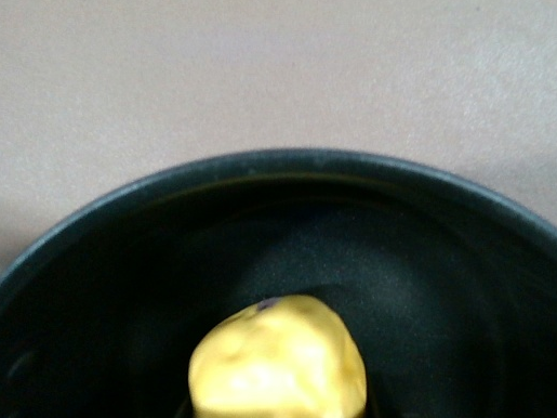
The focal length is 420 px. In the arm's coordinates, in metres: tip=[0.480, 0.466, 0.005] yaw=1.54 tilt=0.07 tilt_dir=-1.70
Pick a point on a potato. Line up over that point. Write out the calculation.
Potato: pixel (277, 393)
Spot straight below the gripper: (284, 390)
Gap right in the image ≈ 0.003 m
Gap up in the image ≈ 0.020 m
Image right, in the arm's axes = (cos(yaw), sin(yaw)) = (cos(1.54), sin(1.54)) = (0.031, 1.000)
Image up, in the arm's axes = (-sin(yaw), cos(yaw)) = (-1.000, 0.031)
Move = gap right × image right + gap up × image up = 0.003 × (0.031, 1.000) + 0.020 × (-1.000, 0.031) = (-0.020, 0.004) m
Target = tip + move = (0.480, 0.466) + (-0.020, 0.004) = (0.460, 0.470) m
Distance to move = √((-0.020)² + 0.004²) = 0.02040 m
Lined up before the move (within 0.02 m)? 0.02040 ≥ 0.02, so no
